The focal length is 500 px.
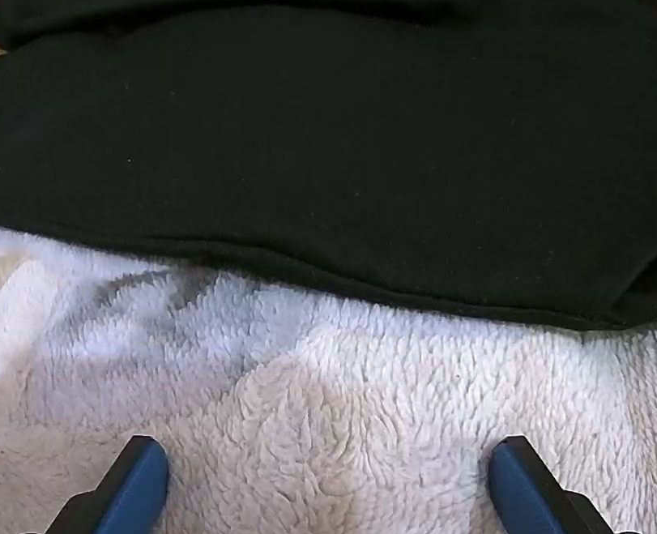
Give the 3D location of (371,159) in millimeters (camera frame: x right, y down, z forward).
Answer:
(14, -34, 158)

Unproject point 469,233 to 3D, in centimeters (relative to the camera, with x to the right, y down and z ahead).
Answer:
(4.0, -1.0, 13.8)

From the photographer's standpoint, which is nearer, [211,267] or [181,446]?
[181,446]

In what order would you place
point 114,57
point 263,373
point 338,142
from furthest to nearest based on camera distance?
point 114,57 > point 338,142 > point 263,373

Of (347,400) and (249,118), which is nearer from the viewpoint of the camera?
(347,400)

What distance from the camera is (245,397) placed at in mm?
117

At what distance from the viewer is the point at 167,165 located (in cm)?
16.0

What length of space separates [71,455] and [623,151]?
0.194 metres

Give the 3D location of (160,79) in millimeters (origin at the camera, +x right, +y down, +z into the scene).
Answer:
(-76, -87, 212)

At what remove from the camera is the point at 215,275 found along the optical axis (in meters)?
0.141

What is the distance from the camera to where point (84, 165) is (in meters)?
0.165

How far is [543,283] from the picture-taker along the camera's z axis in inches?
4.96

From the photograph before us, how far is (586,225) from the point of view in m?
0.135

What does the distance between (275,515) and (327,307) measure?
0.055 m

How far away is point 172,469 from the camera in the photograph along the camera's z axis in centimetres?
10.6

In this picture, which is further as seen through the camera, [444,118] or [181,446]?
[444,118]

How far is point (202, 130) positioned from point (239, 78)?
4.3 cm

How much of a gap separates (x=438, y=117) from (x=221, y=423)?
127mm

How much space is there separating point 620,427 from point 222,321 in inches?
4.17

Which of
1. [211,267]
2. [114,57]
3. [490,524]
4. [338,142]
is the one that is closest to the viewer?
[490,524]

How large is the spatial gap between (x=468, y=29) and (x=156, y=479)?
0.805 feet

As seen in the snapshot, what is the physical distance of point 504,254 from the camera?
0.437 ft

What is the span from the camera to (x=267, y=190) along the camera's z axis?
15.0 centimetres
